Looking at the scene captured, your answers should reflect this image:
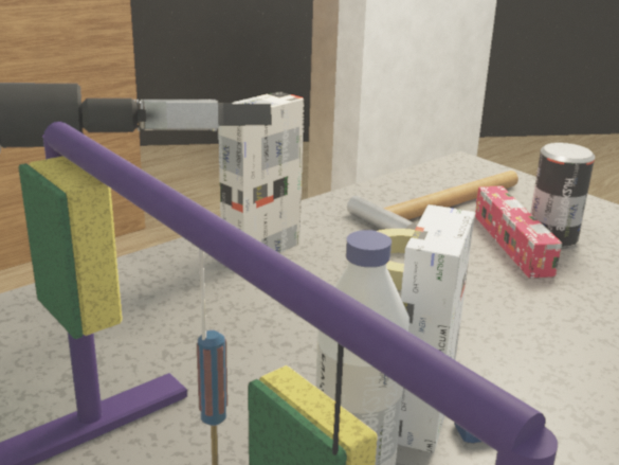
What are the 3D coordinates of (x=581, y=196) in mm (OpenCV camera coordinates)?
(337, -45, 906)

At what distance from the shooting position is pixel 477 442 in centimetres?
60.2

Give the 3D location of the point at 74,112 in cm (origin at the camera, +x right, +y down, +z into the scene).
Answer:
(-20.2, -10.3, 64.9)

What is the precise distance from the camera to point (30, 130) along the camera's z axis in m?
0.644

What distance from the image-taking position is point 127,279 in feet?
2.746

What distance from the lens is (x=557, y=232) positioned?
3.028ft

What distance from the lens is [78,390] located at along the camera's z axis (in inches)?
23.10

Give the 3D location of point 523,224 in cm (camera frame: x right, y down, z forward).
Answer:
(26.0, -1.0, 89.3)

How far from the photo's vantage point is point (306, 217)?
1.002m

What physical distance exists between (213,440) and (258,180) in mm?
431

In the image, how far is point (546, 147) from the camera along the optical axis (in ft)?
3.011

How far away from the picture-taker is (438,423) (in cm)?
58.2

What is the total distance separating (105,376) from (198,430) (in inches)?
4.57

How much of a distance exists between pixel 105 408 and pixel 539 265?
1.659 ft

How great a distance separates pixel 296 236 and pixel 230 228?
55.7 cm

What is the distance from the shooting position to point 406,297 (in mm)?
543
